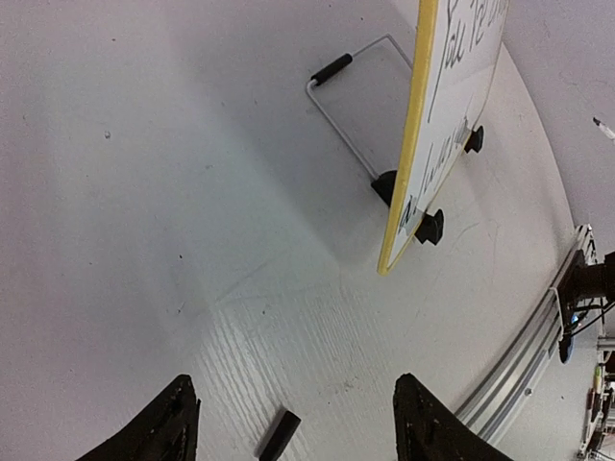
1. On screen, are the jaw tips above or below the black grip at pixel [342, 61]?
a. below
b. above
a. below
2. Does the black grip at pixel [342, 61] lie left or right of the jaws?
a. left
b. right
b. right
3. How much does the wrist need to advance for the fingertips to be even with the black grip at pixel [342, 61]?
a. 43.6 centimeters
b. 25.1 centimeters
b. 25.1 centimeters
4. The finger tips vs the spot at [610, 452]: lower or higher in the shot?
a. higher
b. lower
a. higher
